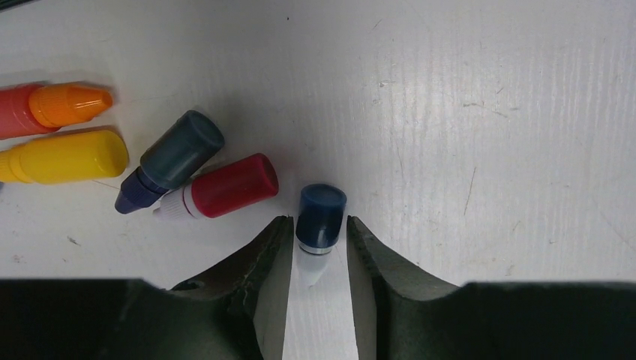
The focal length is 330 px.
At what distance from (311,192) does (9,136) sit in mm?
131

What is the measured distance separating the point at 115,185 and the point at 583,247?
0.236m

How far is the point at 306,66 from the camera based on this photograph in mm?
139

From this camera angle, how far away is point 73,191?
16.0cm

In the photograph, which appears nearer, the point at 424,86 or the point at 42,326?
the point at 42,326

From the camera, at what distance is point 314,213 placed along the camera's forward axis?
0.136 m

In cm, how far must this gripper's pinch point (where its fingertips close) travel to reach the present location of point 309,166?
2.7

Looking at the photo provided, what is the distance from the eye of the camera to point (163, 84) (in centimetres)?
14.3

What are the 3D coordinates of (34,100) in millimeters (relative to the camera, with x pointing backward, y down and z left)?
(-129, -33, 116)

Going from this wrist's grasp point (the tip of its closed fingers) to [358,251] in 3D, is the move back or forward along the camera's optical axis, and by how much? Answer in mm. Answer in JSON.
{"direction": "back", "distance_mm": 50}

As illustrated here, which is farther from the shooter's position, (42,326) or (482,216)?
(482,216)

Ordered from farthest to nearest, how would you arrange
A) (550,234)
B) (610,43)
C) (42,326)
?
(550,234), (610,43), (42,326)

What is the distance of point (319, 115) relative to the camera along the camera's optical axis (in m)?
0.145

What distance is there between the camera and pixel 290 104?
0.472 ft

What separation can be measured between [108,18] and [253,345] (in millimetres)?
145

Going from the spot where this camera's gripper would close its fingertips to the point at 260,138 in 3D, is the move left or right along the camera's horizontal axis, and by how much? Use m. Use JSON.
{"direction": "left", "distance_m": 0.027}

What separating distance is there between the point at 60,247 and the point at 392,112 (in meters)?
0.184

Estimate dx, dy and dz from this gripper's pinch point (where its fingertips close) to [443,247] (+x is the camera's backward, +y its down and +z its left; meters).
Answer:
(-0.015, 0.014, -0.063)

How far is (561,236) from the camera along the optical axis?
6.35 inches

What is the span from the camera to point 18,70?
5.60 inches

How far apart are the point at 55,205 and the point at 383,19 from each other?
7.11 inches

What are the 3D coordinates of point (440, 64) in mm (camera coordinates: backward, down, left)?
(-137, -50, -50)

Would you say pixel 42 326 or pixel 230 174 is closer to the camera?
pixel 42 326

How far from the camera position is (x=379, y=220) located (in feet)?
0.526

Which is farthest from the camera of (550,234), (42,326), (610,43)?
(550,234)

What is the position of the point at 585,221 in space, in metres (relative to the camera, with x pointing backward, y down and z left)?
(-0.158, 0.019, -0.129)
